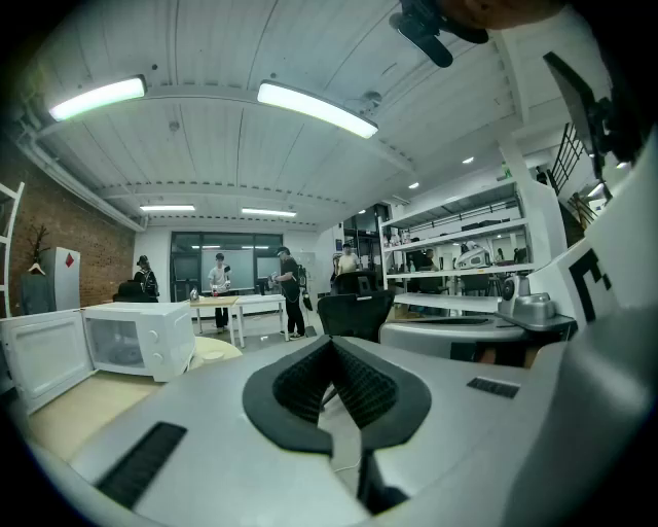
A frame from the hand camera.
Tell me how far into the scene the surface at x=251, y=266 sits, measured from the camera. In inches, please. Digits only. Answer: 183.9
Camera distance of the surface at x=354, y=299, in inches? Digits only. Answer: 35.4
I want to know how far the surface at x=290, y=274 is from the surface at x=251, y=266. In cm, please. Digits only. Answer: 284.4
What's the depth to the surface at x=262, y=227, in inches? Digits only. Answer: 187.4
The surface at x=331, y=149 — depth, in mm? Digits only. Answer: 2014
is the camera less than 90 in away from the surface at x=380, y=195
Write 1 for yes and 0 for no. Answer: 0
